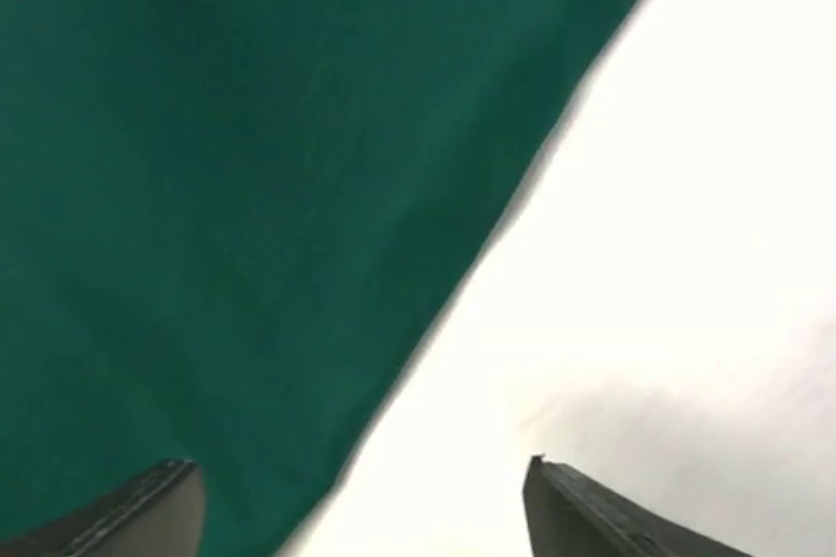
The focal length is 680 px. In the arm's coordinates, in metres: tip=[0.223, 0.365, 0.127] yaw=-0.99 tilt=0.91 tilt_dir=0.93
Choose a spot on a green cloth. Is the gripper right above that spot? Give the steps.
Green cloth: pixel (185, 208)
Spot straight below the gripper: (480, 423)
Error right in the picture ≈ -0.135 m
Error up in the picture ≈ 0.092 m
Picture right, in the arm's axes = (cos(yaw), sin(yaw)) = (cos(-0.99), sin(-0.99)) = (0.549, -0.836)
Picture up, in the arm's axes = (-sin(yaw), cos(yaw)) = (0.836, 0.549)
Move = error right × picture right + error up × picture up = -0.135 × (0.549, -0.836) + 0.092 × (0.836, 0.549) = (0.003, 0.163) m
Target = tip + move = (0.223, 0.365) + (0.003, 0.163) = (0.226, 0.528) m
Distance to move = √(0.003² + 0.163²) = 0.163 m
Lined up (within 0.02 m)? 0.163 ≥ 0.02, so no
